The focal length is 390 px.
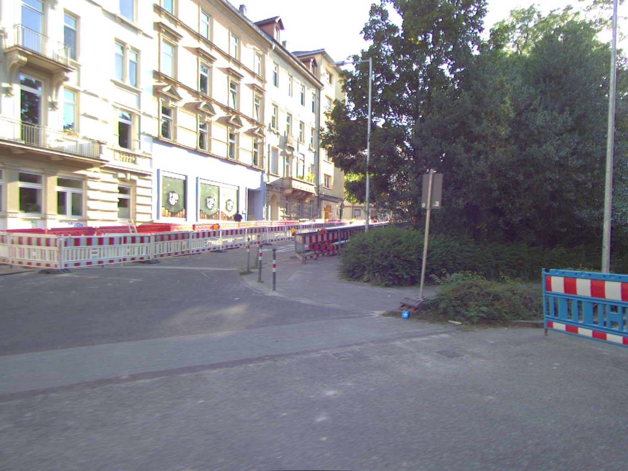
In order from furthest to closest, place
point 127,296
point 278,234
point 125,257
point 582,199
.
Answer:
point 278,234
point 582,199
point 125,257
point 127,296

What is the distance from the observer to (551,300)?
26.3ft

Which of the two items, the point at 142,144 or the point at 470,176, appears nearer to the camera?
the point at 470,176

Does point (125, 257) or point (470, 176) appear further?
point (125, 257)

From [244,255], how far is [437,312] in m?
10.9

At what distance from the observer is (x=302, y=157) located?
3989cm

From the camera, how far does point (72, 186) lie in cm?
1816

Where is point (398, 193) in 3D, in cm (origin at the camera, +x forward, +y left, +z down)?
(1363, -298, -143)

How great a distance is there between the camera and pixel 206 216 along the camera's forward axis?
2671 cm

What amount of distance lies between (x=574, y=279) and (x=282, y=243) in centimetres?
1751

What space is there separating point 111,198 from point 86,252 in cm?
855

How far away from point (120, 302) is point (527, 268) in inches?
535

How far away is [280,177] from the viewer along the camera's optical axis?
35.8 metres

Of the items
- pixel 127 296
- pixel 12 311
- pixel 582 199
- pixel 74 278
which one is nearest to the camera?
pixel 12 311

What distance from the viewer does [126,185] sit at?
2109 centimetres

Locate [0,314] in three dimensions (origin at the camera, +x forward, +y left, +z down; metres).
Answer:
(6.36, 5.16, 1.25)

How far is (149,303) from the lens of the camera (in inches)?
297

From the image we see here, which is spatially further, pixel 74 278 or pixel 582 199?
pixel 582 199

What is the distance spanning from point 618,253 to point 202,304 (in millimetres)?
16856

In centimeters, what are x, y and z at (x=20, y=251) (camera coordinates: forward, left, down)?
(1187, 899, 45)

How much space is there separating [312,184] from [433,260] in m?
31.4

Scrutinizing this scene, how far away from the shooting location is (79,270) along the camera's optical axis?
38.0ft

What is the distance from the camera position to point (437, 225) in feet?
42.4
